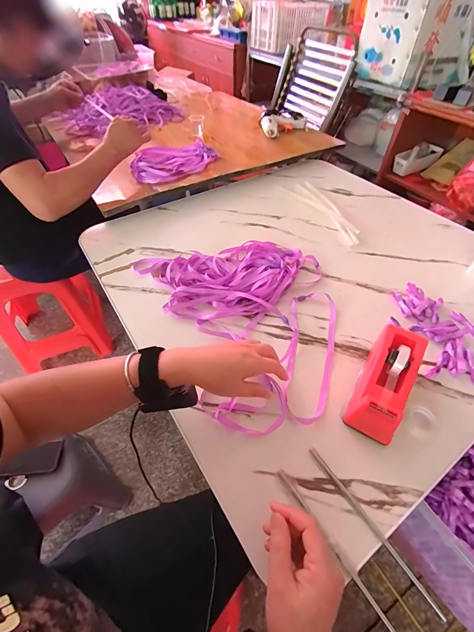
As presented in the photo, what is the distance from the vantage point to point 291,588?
0.245 meters

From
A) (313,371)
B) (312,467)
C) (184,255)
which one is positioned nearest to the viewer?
(312,467)

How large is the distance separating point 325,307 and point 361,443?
9.44 inches

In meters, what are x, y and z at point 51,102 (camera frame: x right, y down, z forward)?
(-0.667, -0.768, 1.042)

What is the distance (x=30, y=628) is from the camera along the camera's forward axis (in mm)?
164

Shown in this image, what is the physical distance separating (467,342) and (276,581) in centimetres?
46.6

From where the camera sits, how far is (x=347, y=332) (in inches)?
19.80

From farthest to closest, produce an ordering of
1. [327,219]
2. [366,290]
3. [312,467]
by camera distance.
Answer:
1. [327,219]
2. [366,290]
3. [312,467]

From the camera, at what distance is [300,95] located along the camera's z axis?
2003 millimetres

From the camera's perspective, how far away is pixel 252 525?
379mm

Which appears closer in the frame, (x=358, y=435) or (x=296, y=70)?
(x=358, y=435)

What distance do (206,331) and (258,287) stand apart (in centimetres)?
13.0

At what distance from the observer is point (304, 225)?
71.9cm

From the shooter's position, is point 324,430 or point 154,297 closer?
point 324,430

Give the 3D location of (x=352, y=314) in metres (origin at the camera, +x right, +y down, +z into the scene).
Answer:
(0.211, -0.003, 0.527)

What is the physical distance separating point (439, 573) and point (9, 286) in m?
1.374

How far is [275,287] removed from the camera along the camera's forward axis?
0.543m

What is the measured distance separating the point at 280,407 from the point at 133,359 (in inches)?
8.41

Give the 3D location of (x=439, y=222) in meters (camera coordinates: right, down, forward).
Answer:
(0.507, -0.235, 0.727)

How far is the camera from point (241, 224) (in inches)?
29.13

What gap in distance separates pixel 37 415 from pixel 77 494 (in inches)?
26.29

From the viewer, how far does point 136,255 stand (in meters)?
0.653

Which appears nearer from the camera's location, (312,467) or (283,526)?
(283,526)
